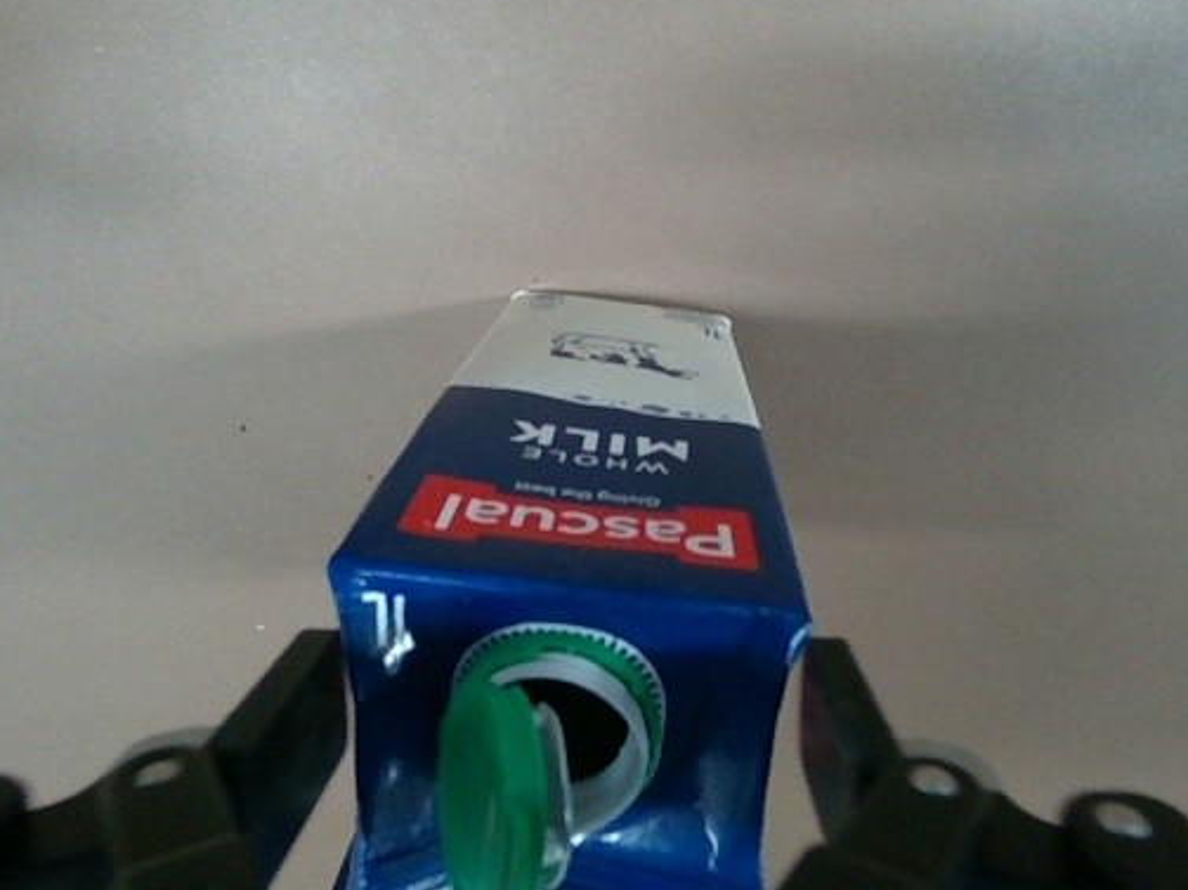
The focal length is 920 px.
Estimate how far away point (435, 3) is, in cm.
28.6
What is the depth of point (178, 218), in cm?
30.7
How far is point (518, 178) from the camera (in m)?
0.301
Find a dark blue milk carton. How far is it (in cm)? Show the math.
Location: (568, 589)
Edges: (338, 600), (804, 600)
Apparent size = 804 - 338 = 466 px
Actual size ≈ 6.8 cm
Depth = focal length × actual size / apparent size = 920 × 6.8 / 466 = 13.4 cm
